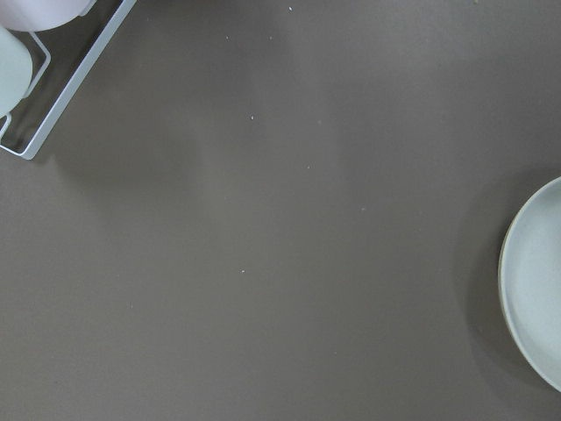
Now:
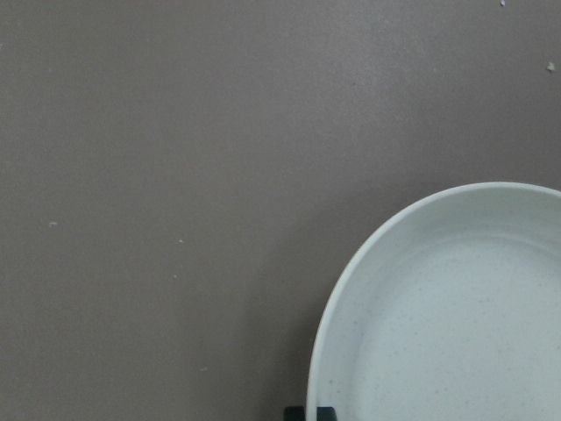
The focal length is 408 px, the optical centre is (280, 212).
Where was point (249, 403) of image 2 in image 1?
[464, 279]
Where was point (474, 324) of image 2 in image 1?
out of view
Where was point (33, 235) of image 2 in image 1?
[358, 212]
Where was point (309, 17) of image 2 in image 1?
[468, 74]
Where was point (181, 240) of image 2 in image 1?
[422, 208]
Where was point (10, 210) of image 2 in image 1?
[346, 201]
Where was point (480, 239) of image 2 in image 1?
out of view
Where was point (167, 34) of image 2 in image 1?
[396, 98]
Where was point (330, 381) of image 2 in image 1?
[503, 267]
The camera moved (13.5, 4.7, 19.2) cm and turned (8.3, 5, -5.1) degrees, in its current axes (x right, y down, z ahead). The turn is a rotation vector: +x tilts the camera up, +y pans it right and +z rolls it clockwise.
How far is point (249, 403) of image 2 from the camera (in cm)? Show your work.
Match in image 1: (464, 279)
Lens distortion: small
With the camera's turn undone = (464, 279) rotated by (-8.3, -5, 5.1) degrees = (419, 353)
Shift in x = 419 − 249 = 170 px
Pixels from centre = 419 − 280 = 139 px
Depth = (focal length × move right − pixels from centre × move ahead) / shift = (408 × 13.5 − 139 × 19.2) / 170 = (5508 − 2668.8) / 170 = 2839.2 / 170 = 16.7 cm
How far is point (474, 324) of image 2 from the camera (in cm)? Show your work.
Match in image 1: out of view, so can't triangulate
Depth ≈ 18.9 cm
